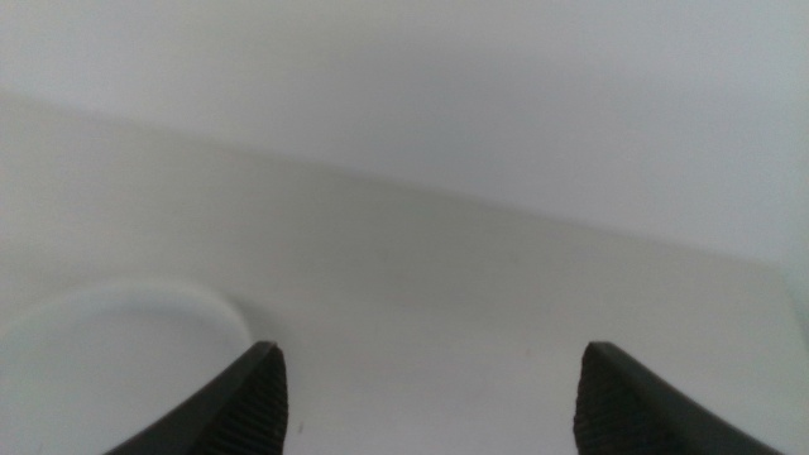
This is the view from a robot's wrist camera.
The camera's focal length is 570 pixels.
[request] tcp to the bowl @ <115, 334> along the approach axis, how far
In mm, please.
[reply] About 281 mm.
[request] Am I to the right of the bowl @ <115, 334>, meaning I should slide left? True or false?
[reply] True.
